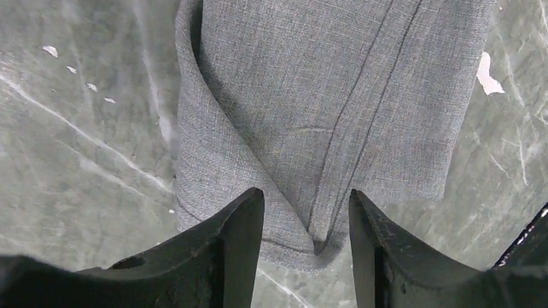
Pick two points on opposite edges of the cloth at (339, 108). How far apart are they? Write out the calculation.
Real size ≈ 14.7 cm
Opposite edges: (178, 108), (465, 108)
Size in the image = 465 - 178 = 287 px
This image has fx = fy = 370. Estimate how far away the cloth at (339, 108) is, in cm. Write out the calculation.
Distance from the camera = focal length × real size / size in the image = 370 × 14.7 / 287 = 19.0 cm
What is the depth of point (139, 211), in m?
0.199
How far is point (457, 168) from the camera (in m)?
0.245
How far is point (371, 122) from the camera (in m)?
0.204
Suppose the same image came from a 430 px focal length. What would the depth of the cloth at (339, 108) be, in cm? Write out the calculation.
Distance from the camera = focal length × real size / size in the image = 430 × 14.7 / 287 = 22.0 cm
